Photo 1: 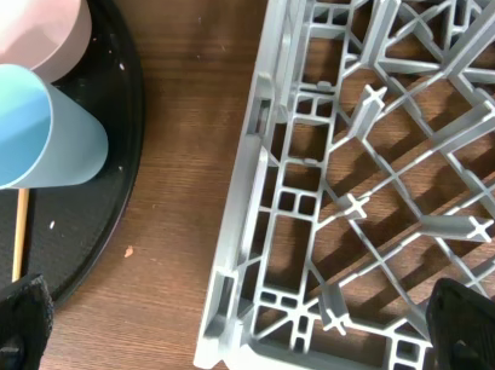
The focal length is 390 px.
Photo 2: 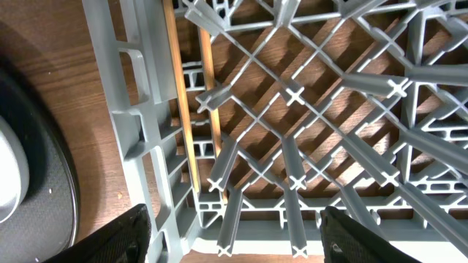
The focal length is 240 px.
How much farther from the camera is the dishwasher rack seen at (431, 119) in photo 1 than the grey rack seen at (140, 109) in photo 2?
0.11 meters
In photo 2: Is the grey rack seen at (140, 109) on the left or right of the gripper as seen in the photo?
left
